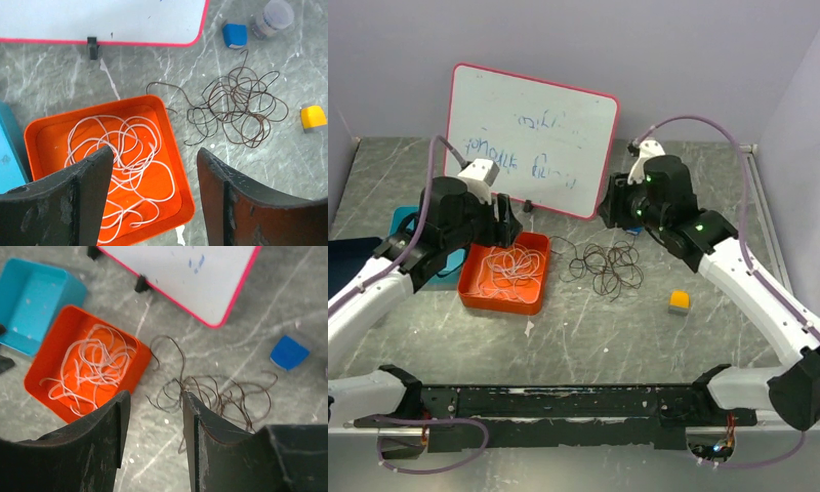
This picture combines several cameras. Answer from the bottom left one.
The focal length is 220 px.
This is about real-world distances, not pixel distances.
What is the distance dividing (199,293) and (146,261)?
120 millimetres

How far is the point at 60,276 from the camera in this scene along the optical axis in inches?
19.53

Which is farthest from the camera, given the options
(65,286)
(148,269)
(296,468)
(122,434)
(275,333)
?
(65,286)

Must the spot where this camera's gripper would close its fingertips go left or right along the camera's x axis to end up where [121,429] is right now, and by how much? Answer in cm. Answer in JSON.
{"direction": "left", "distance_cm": 1.7}

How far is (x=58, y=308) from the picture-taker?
1.403 feet

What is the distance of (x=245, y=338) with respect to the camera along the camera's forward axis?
0.371 m

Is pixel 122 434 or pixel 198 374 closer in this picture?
pixel 122 434

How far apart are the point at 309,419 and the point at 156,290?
322 mm

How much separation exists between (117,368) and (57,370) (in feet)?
0.456

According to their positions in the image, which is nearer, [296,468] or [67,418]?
[296,468]

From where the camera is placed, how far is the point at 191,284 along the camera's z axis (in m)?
0.335

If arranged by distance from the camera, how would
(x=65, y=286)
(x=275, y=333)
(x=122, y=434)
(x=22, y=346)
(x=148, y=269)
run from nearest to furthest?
(x=122, y=434)
(x=275, y=333)
(x=148, y=269)
(x=65, y=286)
(x=22, y=346)

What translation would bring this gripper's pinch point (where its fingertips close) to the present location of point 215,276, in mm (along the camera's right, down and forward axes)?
(75, -145, 151)

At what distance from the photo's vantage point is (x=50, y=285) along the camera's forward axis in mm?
509

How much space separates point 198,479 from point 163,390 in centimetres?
31.6

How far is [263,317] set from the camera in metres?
0.368

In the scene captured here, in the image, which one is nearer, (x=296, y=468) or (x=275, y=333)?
(x=296, y=468)

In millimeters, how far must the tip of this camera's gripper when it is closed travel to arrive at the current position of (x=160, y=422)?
252

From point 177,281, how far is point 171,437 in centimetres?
25.9

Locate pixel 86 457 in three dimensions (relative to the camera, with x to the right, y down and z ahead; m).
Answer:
(-0.023, 0.026, 0.066)

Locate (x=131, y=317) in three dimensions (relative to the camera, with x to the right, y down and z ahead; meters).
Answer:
(-0.063, -0.103, 0.438)

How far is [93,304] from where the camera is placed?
0.469m

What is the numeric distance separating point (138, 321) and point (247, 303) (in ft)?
0.661

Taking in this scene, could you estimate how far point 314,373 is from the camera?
33.4cm

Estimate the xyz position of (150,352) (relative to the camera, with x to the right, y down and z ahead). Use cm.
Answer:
(-2.4, -2.9, 40.0)

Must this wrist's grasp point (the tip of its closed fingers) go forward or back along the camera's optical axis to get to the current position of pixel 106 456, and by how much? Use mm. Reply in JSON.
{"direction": "back", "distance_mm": 61}

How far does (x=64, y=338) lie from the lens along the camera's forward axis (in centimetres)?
45.5
